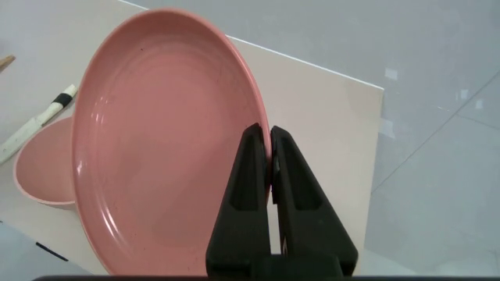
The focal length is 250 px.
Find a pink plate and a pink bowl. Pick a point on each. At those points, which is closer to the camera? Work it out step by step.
Pink plate: pixel (169, 101), depth: about 16.6 cm
Pink bowl: pixel (42, 165), depth: about 34.6 cm
Compare the depths: 16.6 < 34.6
Answer: pink plate
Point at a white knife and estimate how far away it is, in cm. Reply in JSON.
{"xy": [39, 119], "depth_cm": 43.2}
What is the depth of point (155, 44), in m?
0.161
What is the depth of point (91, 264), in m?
0.315
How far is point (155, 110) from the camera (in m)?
0.172
